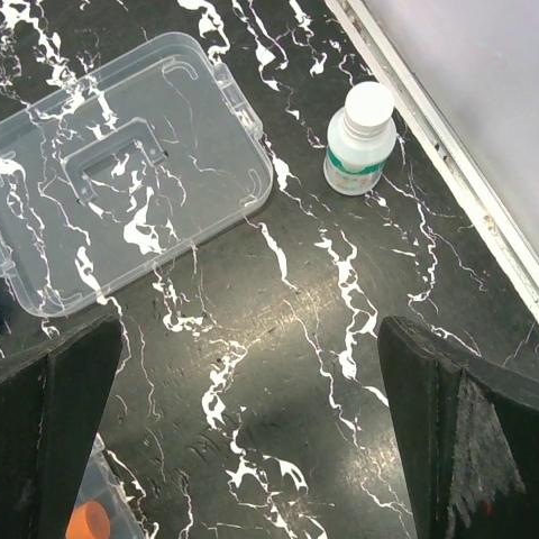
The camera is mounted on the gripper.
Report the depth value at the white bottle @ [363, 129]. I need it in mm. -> ~265 millimetres.
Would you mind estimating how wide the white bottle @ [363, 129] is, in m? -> ~0.045 metres.
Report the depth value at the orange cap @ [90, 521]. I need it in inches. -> ~11.8 inches.
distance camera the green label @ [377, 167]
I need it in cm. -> ~31.0 centimetres.
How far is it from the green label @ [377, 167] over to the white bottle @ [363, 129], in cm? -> ~5.1 centimetres.
